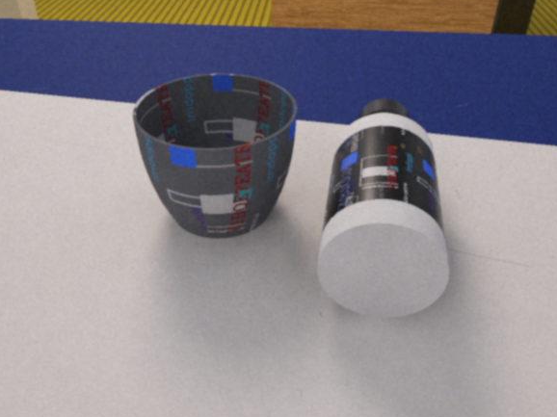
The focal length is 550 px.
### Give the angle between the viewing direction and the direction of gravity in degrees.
~52°

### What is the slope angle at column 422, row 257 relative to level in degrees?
~90°

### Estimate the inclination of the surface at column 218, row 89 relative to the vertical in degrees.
~2°

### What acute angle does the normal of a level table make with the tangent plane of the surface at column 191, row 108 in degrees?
~6°

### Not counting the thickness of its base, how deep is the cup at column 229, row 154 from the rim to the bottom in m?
~0.057 m

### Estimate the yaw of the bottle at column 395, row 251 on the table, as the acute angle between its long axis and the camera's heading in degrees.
~9°

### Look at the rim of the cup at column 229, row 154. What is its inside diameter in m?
~0.075 m

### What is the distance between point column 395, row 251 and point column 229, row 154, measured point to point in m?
~0.079 m

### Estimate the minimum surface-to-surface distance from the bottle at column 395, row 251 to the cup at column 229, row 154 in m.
~0.020 m

